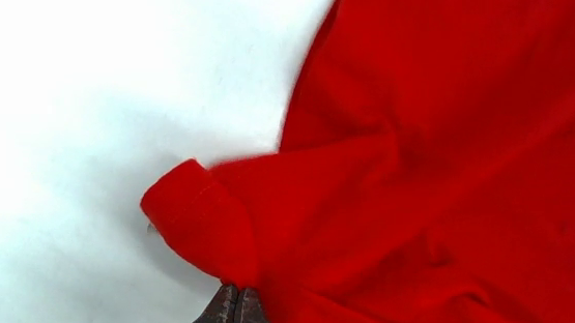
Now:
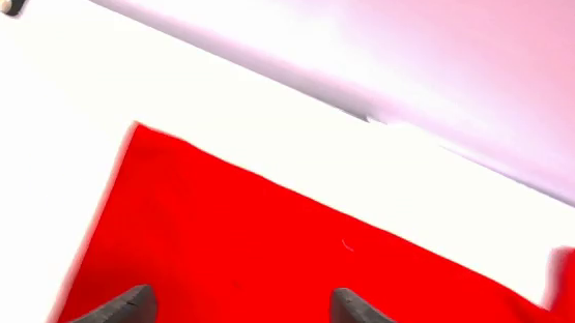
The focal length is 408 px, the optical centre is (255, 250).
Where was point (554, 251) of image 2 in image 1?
out of view
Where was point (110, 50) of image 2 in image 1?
out of view
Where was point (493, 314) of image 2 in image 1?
out of view
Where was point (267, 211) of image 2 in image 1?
out of view
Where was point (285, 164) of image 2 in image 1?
out of view
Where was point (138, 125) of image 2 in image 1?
out of view
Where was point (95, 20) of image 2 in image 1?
out of view
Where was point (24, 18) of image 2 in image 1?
out of view
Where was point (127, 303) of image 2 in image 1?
on the gripper
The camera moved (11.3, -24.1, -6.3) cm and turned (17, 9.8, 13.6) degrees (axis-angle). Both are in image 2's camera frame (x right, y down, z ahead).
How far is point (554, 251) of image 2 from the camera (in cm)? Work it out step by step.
Match in image 1: out of view, so can't triangulate
Estimated depth ≈ 37.7 cm
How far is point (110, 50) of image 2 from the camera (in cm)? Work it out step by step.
Match in image 1: out of view, so can't triangulate
Estimated depth ≈ 31.4 cm
